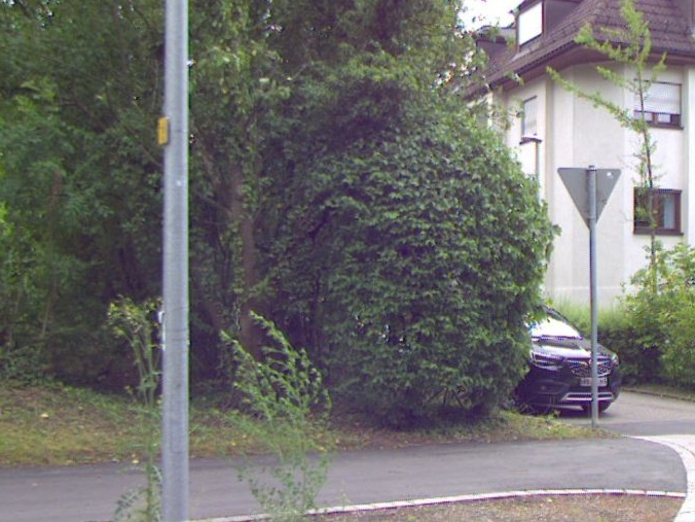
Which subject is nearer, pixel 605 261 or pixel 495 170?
pixel 495 170

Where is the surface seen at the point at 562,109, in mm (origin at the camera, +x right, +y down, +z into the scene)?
(5776, -3876, 26996)

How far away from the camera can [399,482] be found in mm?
8103

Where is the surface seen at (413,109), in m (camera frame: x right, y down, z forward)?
(0.75, -1.61, 11.37)

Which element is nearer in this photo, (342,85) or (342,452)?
(342,452)

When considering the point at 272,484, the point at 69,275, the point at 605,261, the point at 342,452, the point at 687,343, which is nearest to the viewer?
the point at 272,484

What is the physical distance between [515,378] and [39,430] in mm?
7248

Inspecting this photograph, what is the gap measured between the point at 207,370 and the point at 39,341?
3126 millimetres

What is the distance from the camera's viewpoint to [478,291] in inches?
437

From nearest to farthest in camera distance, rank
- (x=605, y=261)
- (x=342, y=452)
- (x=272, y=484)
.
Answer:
(x=272, y=484)
(x=342, y=452)
(x=605, y=261)

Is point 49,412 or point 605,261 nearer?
point 49,412

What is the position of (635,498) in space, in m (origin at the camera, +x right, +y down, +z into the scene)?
(2.25, 1.78, 7.71)

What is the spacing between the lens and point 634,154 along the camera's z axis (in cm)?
2623

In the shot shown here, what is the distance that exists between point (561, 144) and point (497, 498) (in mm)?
20483

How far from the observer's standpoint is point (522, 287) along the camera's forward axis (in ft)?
37.8

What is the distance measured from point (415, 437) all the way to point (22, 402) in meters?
3.95

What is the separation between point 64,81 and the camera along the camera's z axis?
544 inches

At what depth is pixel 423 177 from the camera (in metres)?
10.9

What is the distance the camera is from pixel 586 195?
40.3ft

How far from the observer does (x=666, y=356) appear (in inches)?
765

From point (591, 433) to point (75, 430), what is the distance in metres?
5.56

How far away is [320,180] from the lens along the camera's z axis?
10924mm

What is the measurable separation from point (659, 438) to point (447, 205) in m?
3.41
